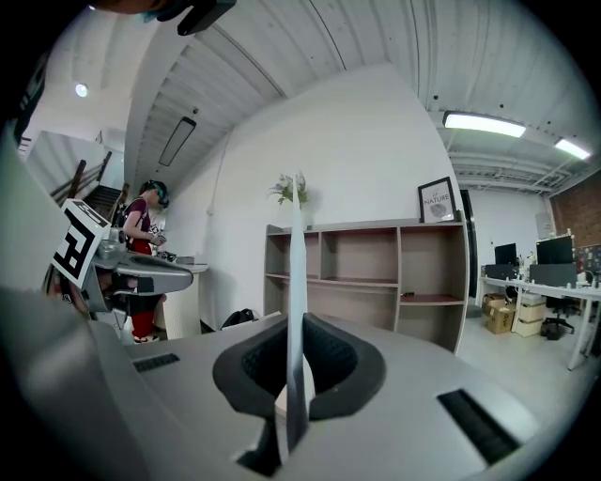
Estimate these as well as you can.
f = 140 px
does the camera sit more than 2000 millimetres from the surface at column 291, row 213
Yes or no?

No

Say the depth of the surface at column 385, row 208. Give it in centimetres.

62.7

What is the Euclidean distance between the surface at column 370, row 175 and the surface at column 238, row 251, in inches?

42.6

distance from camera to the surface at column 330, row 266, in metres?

0.698

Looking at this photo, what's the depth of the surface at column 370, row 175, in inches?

26.7

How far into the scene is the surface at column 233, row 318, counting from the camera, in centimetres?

86.3

